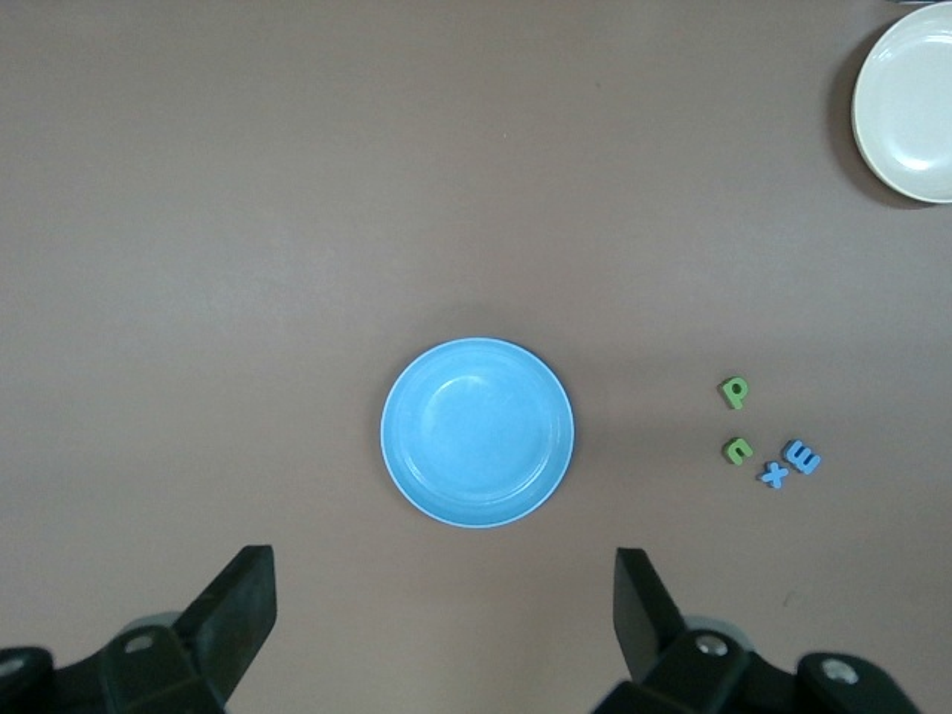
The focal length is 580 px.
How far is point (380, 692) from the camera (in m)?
0.642
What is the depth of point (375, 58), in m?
0.592
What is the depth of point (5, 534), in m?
0.615
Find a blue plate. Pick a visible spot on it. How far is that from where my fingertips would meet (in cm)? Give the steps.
Where the fingertips would meet: pixel (444, 581), depth ≈ 16.4 cm
Blue plate: pixel (478, 430), depth ≈ 61.9 cm
Forward = object depth − fingertip depth = 61.9 − 16.4 = 45.5 cm
Right of the fingertips ≈ 0.8 cm
Down from the fingertips ≈ 1.0 cm
Total distance = √(forward² + right² + down²) = √(45.5² + 0.8² + 1.0²) = 45.5 cm
